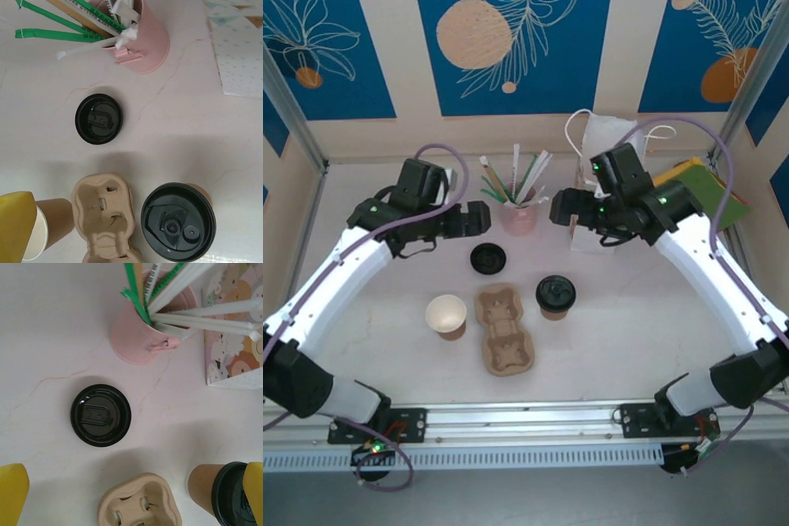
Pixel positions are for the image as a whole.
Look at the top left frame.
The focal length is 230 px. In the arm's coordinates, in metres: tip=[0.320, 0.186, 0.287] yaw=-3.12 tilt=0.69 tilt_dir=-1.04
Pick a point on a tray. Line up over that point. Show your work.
Tray: at (104, 219)
Spot straight below the gripper: (216, 165)
Gap right in the image ≈ -0.186 m
Gap up in the image ≈ -0.097 m
Image right, in the arm's axes = (cos(yaw), sin(yaw)) = (cos(-3.12), sin(-3.12)) = (-1.000, -0.022)
Image up, in the arm's axes = (-sin(yaw), cos(yaw)) = (0.022, -1.000)
Move = gap right × image right + gap up × image up = -0.186 × (-1.000, -0.022) + (-0.097) × (0.022, -1.000) = (0.184, 0.101) m
Goal = tip + move = (0.320, 0.186) + (0.184, 0.101) = (0.504, 0.287) m
Distance to move = √(0.184² + 0.101²) = 0.210 m
Lined up already (within 0.02 m)? 0.210 ≥ 0.02, so no
